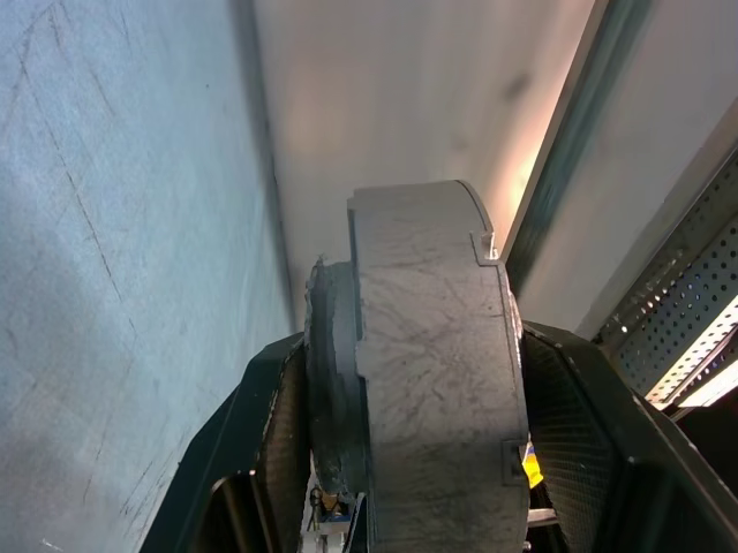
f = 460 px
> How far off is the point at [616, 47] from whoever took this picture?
21in
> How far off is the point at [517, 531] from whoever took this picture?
3in
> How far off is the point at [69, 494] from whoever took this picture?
6in
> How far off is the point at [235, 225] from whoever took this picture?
18in
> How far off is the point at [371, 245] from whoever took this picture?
4in
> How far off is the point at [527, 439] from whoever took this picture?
3in
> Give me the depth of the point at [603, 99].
23in
